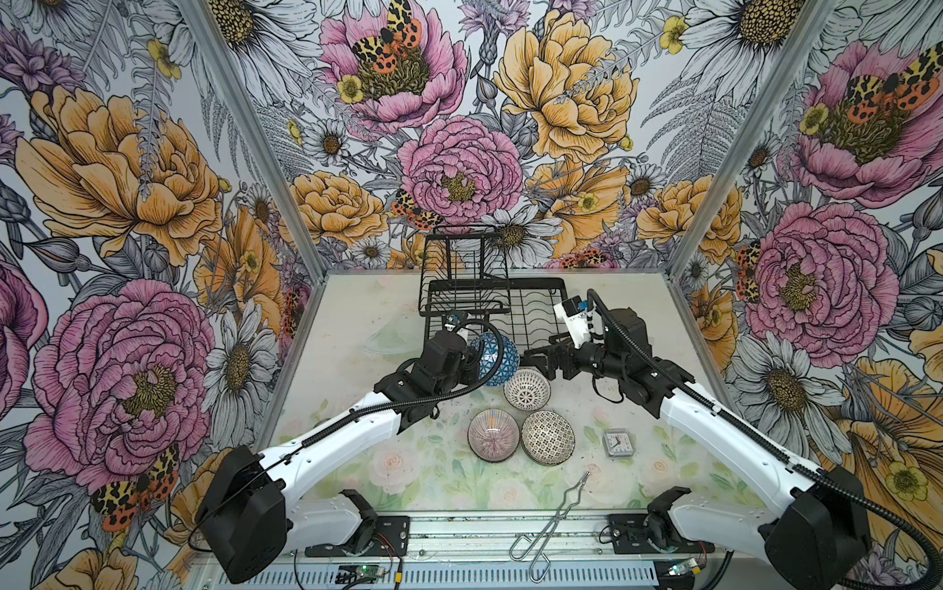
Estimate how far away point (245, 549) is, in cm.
39.7
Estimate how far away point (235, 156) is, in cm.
85.6
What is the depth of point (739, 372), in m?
0.977
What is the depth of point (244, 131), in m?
0.879
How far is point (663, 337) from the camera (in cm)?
107.5
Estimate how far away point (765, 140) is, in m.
0.885
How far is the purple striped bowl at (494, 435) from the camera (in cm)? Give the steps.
Real span ≈ 11.6 cm
Edges: (470, 423), (517, 447)
Apparent span = √((517 - 470)² + (447 - 423)²) = 53 px
Focal length ≈ 370 px
Distance = focal length · real span / apparent span = 370 · 11.6 / 53 = 81.0 cm
